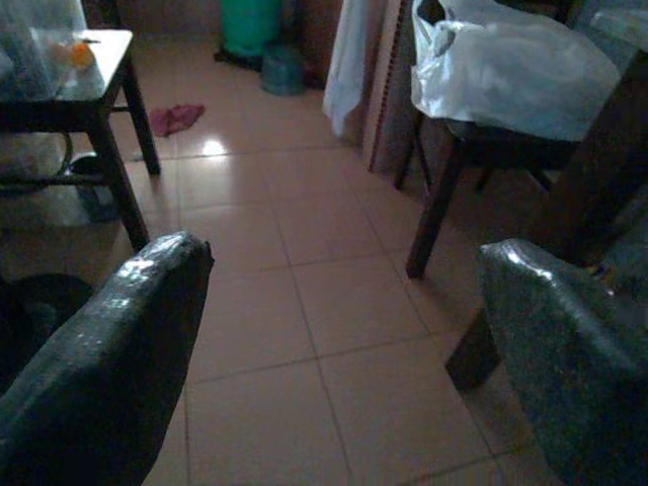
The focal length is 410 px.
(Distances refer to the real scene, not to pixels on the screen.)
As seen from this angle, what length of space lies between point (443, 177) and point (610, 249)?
46.0cm

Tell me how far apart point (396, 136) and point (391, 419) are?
2.794 feet

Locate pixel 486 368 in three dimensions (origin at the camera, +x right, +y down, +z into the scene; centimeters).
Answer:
(31.5, 25.5, 80.7)

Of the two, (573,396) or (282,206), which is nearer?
(573,396)

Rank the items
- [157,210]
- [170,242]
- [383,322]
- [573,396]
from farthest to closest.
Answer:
[157,210], [383,322], [170,242], [573,396]

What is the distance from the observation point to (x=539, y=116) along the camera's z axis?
79.1 centimetres

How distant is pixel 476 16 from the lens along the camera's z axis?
34.19 inches

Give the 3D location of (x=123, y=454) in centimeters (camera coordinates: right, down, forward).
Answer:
(-3.1, 3.3, 6.3)

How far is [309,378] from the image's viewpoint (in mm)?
856

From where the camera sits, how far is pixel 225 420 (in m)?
0.786

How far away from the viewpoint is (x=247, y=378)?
33.31 inches

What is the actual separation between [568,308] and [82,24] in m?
1.191

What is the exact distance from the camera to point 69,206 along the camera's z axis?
1.056 meters

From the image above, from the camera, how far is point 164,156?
4.494 feet

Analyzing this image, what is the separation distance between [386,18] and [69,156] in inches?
36.32

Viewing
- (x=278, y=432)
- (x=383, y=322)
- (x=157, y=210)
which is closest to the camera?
(x=278, y=432)

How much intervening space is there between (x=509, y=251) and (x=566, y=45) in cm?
89.3

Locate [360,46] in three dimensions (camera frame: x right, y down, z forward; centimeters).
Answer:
(10.9, -59.5, 127.7)

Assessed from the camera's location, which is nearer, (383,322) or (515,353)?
(515,353)

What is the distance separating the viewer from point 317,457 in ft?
2.472

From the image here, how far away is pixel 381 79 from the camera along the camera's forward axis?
48.30 inches

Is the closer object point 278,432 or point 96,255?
point 278,432

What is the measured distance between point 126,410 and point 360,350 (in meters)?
0.881
